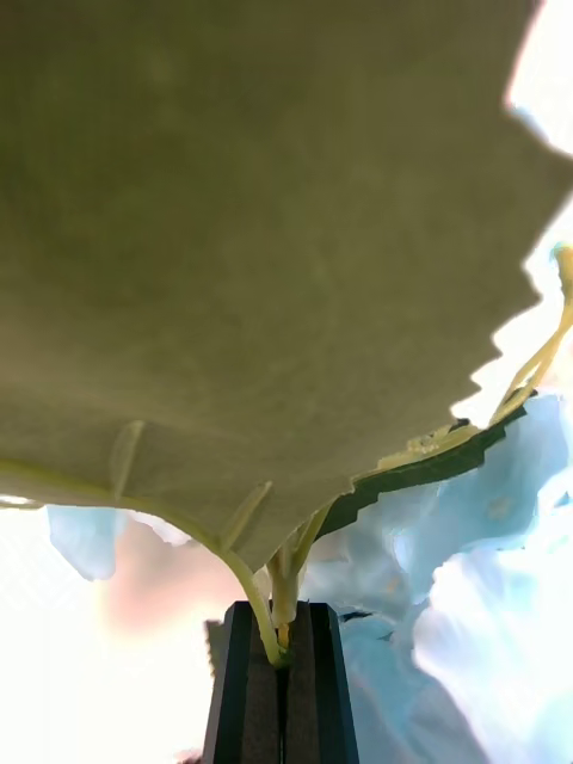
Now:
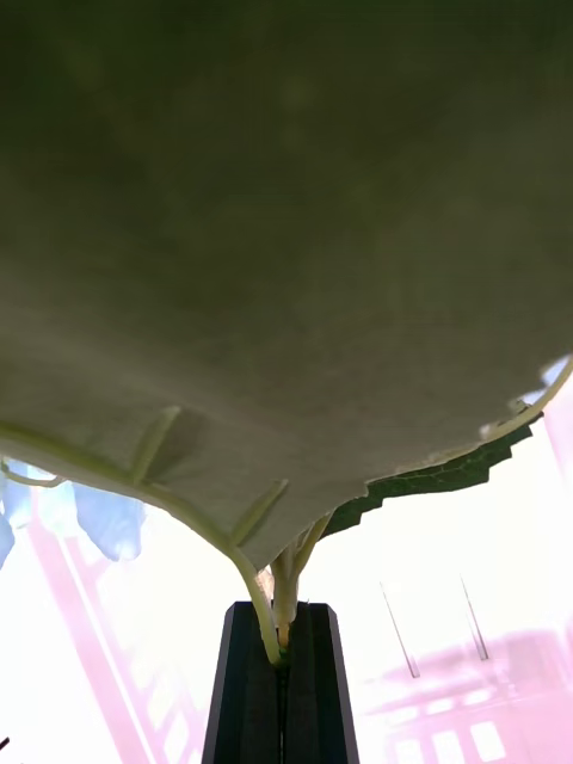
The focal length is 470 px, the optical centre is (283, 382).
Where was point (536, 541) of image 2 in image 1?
out of view
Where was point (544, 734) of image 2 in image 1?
out of view
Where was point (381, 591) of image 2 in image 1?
out of view
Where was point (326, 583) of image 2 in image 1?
out of view
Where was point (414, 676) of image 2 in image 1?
out of view
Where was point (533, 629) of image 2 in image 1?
out of view
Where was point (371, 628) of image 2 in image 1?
out of view
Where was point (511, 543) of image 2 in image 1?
out of view
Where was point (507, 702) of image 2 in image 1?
out of view
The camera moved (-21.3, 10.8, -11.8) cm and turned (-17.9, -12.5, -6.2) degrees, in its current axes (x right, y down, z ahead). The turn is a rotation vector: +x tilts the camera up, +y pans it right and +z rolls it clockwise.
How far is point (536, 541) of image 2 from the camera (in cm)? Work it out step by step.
Match in image 1: out of view, so can't triangulate
Depth ≈ 29.4 cm
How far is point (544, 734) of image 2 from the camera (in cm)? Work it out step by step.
Match in image 1: out of view, so can't triangulate
Depth ≈ 28.3 cm
